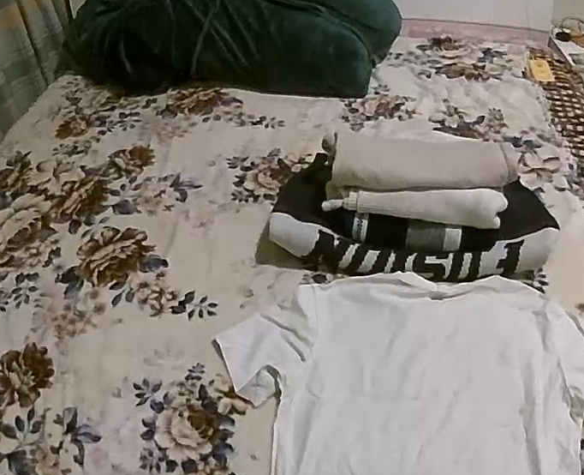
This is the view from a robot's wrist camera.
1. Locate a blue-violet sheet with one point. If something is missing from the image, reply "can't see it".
can't see it
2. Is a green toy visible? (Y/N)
N
